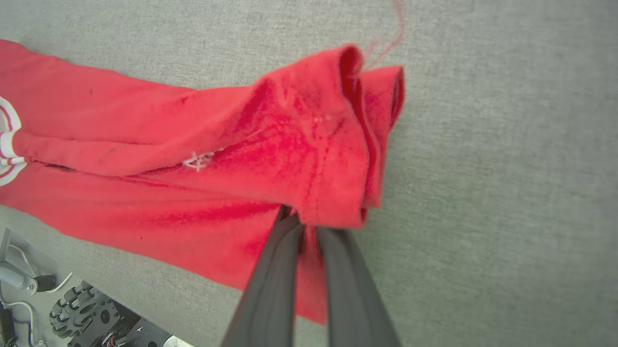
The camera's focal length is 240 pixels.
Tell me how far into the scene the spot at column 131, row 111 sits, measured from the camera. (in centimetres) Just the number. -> 16.7
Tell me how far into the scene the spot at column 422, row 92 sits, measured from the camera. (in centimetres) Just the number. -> 12.8
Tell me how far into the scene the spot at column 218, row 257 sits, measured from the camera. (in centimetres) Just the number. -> 14.8
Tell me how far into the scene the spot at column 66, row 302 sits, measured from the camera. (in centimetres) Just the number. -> 42.9
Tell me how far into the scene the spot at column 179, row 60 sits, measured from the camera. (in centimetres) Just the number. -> 17.5
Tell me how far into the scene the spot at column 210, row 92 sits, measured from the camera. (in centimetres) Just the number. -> 15.0
